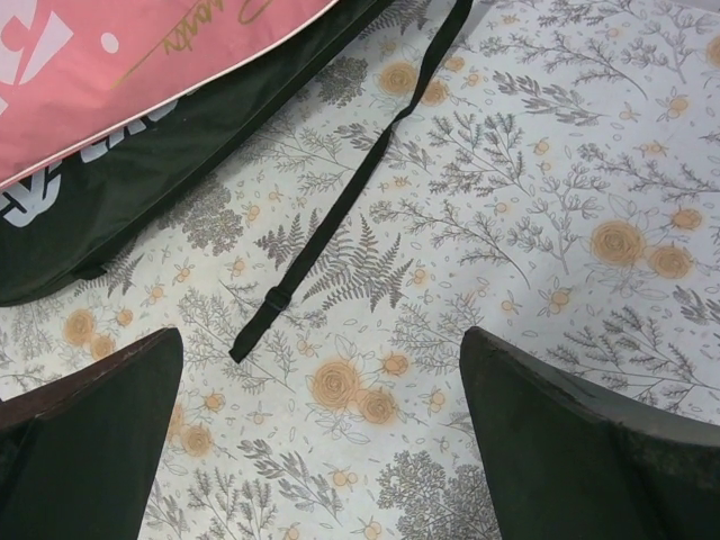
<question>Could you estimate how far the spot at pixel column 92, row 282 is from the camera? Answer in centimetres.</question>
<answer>approximately 51.1 centimetres</answer>
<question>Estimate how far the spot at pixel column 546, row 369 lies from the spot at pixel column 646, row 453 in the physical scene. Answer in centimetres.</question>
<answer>approximately 4.1 centimetres</answer>
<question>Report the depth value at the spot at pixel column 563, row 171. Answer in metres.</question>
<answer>approximately 0.447 metres</answer>
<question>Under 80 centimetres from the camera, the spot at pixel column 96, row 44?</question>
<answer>yep</answer>
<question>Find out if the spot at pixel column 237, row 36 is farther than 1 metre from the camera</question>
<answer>nope</answer>
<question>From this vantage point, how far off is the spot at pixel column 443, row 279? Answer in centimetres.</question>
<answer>approximately 43.9 centimetres</answer>
